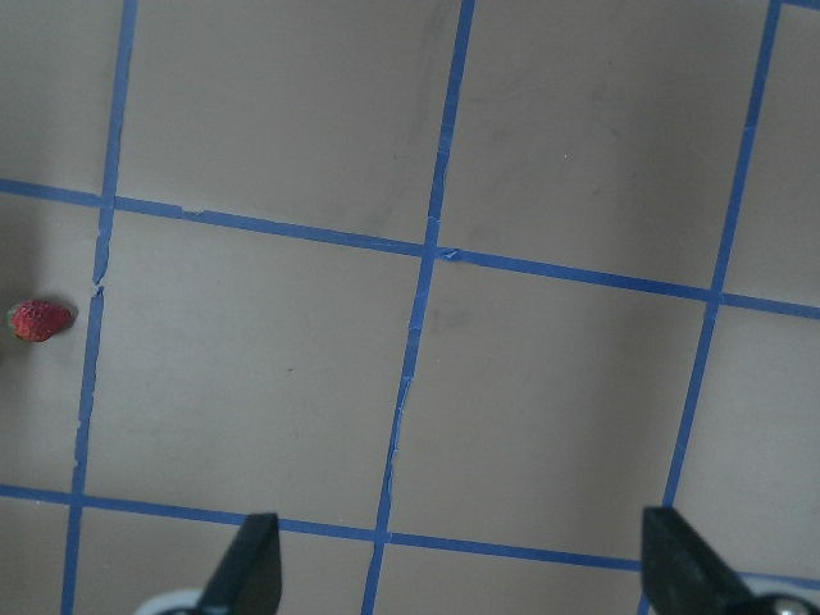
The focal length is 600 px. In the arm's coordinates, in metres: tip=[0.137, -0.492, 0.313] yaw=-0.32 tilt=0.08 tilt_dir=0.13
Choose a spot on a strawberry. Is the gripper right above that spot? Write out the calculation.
Strawberry: at (35, 320)
Spot straight below the gripper: (403, 356)
Offset right in the picture ≈ -0.263 m
Offset up in the picture ≈ 0.037 m
Picture right, in the arm's axes = (cos(yaw), sin(yaw)) = (cos(-0.32), sin(-0.32)) = (0.949, -0.315)
Picture up, in the arm's axes = (-sin(yaw), cos(yaw)) = (0.315, 0.949)
Move = offset right · picture right + offset up · picture up = -0.263 · (0.949, -0.315) + 0.037 · (0.315, 0.949) = (-0.238, 0.118) m
Target = tip + move = (0.137, -0.492) + (-0.238, 0.118) = (-0.101, -0.374) m
Length of the move = √((-0.238)² + 0.118²) = 0.266 m
Lined up (within 0.02 m)? 0.266 ≥ 0.02, so no
